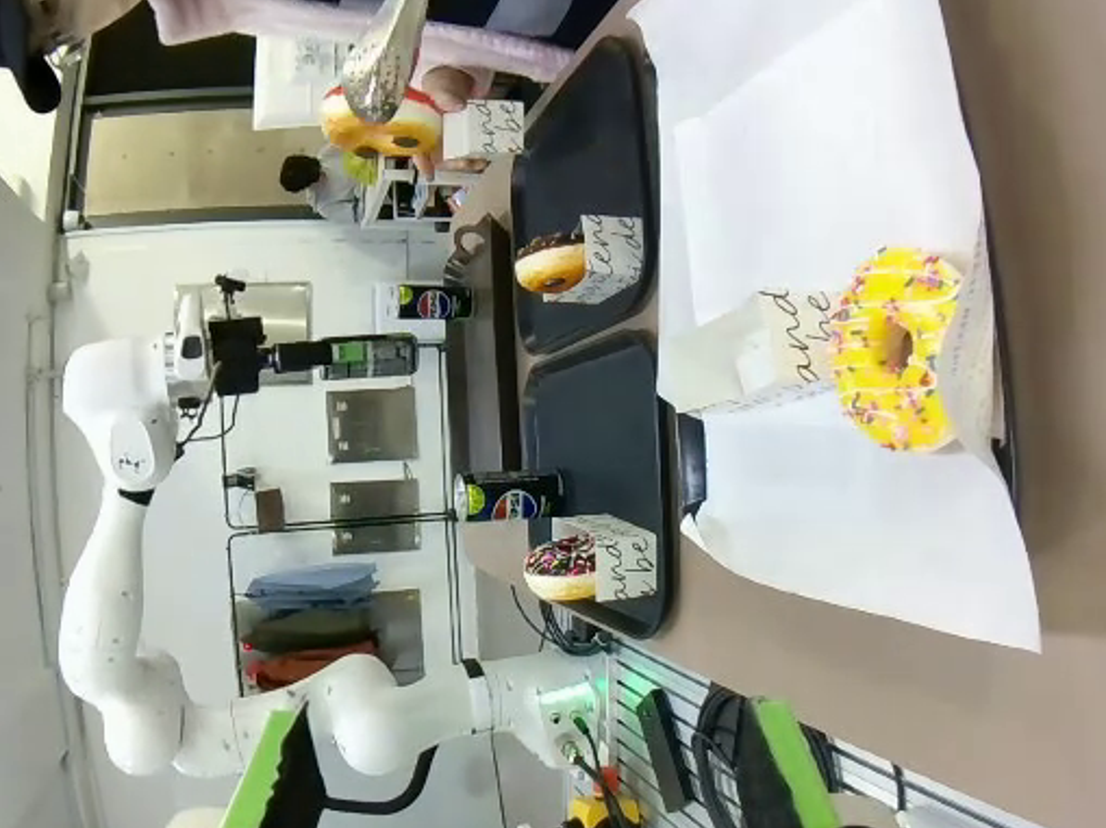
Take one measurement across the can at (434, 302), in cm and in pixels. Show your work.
Real size ≈ 11.0 cm
Endpoints: (398, 302), (472, 302)
Size in pixels = 472 - 398 = 74 px
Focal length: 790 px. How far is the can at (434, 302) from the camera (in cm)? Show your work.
Depth = focal length * real size / size in pixels = 790 * 11.0 / 74 = 117.4 cm
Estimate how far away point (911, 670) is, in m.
0.38
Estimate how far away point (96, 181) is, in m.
3.92
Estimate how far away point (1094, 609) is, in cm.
26.4
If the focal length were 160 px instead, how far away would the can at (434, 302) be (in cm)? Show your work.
Depth = focal length * real size / size in pixels = 160 * 11.0 / 74 = 23.8 cm
